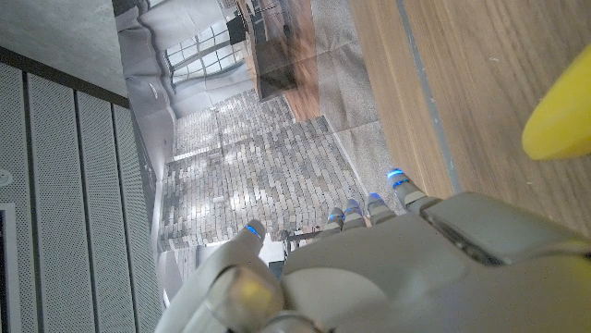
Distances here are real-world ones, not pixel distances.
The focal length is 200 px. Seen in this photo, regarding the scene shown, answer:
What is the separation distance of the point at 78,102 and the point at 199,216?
1260mm

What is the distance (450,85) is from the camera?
20.2cm

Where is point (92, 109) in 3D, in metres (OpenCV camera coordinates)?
(-1.292, -0.391, 1.298)

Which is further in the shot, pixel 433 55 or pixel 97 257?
pixel 97 257

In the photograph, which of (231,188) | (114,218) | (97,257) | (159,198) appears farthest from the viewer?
(114,218)

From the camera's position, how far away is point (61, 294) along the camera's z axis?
94.6 cm

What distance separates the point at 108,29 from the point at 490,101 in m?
1.516

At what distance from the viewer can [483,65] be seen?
6.13 inches

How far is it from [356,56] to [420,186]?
38.2cm

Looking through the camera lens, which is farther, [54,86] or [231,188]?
[54,86]

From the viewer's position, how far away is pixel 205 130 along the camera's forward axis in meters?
0.682

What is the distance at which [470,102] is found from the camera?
179 mm

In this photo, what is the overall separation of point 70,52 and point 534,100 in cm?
175.8

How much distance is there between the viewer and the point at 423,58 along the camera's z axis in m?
0.240

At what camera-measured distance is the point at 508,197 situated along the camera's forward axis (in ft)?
0.532

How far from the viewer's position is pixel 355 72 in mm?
556

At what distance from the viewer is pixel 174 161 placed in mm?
710

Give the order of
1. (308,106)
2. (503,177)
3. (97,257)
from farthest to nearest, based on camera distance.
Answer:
1. (97,257)
2. (308,106)
3. (503,177)

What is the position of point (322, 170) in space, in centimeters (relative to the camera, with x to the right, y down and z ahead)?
(7.4, -1.6, 57.9)

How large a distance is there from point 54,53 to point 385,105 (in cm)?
167.5

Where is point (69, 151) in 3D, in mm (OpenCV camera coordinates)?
(-1246, -129, 1125)

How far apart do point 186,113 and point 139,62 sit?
288 millimetres

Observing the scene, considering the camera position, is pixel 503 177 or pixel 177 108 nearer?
pixel 503 177
